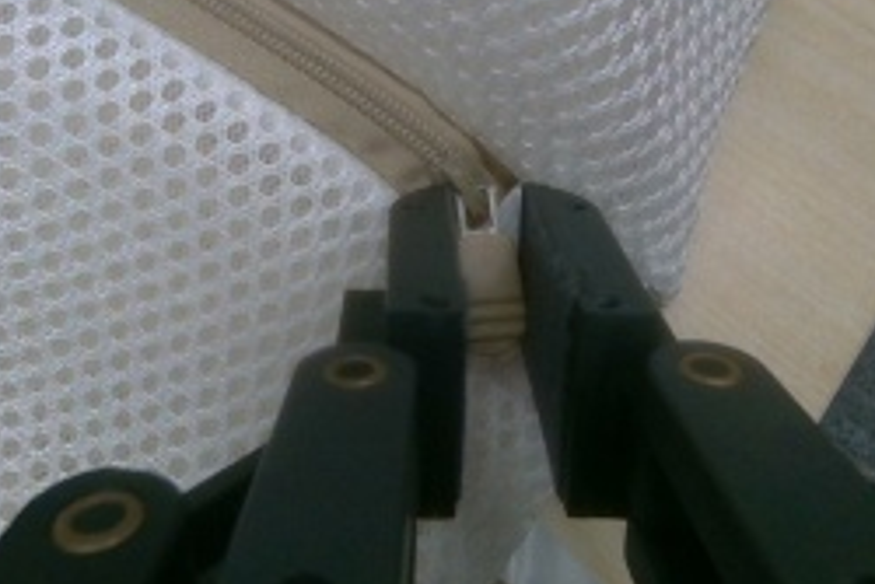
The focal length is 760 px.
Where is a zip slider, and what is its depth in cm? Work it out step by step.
Location: (484, 239)
Opposite edges: (488, 190), (494, 354)
Size in pixels = sqrt((494 - 488)^2 + (354 - 190)^2) = 164 px
Real size: about 2.1 cm
Depth = focal length * real size / size in pixels = 760 * 2.1 / 164 = 9.7 cm
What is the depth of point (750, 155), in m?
0.133
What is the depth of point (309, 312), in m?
0.096
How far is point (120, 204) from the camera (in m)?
0.094
